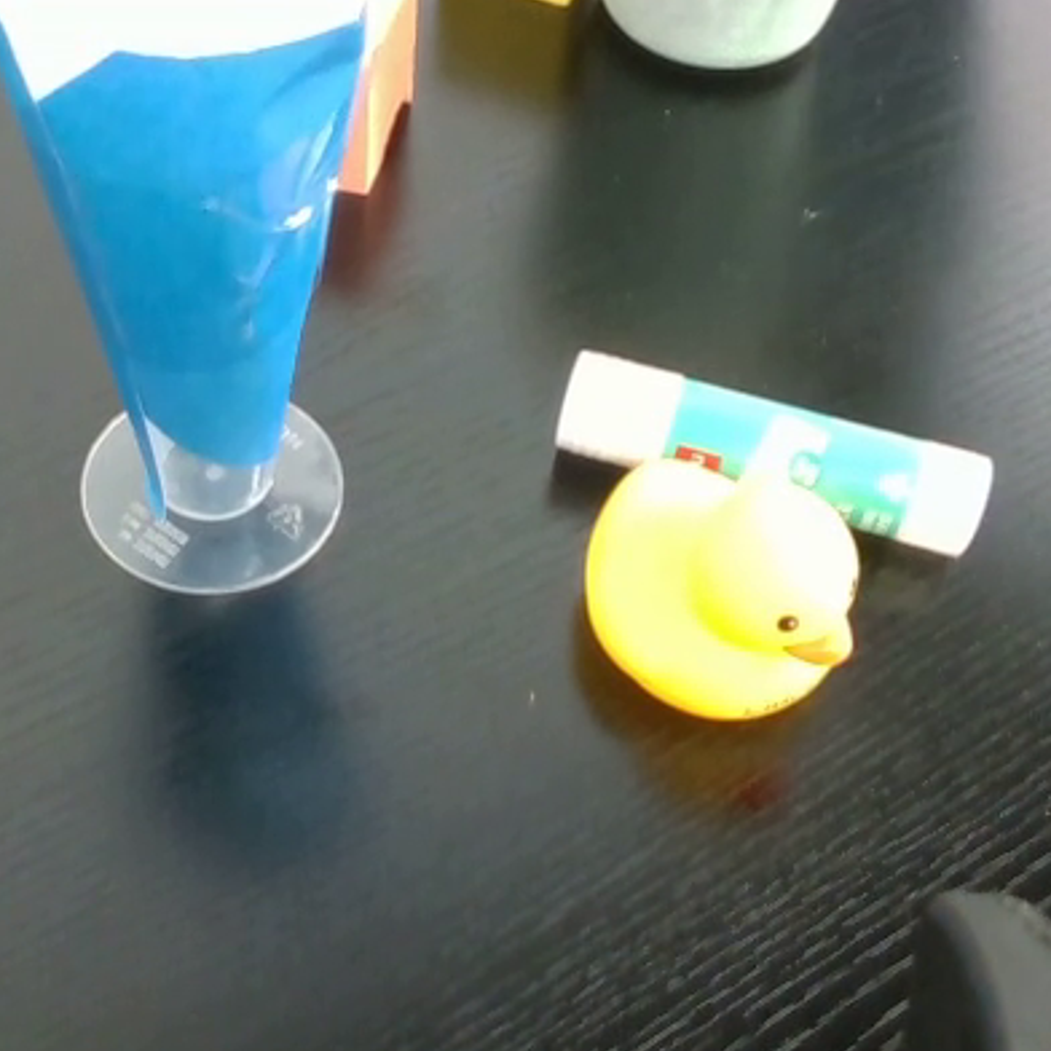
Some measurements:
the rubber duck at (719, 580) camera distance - 29 centimetres.
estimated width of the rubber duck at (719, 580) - 5 centimetres.
